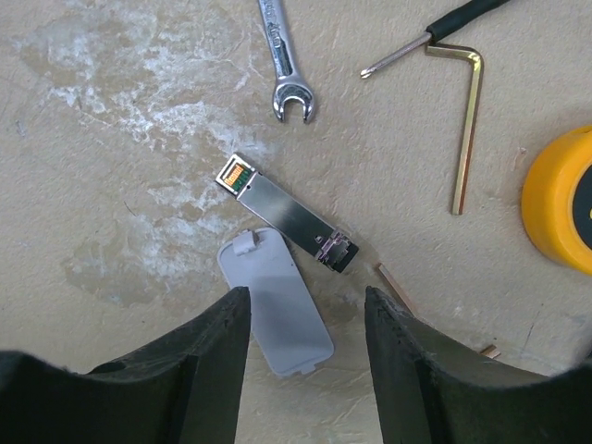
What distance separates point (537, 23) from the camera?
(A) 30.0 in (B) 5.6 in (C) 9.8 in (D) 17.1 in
B
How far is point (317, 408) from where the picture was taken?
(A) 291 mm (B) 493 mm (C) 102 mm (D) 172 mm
D
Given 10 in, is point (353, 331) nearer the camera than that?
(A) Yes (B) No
A
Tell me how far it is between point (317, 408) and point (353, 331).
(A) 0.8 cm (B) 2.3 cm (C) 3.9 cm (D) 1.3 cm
C
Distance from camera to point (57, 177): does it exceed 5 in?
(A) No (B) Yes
B
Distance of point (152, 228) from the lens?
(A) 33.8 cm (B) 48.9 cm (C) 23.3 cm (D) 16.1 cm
D
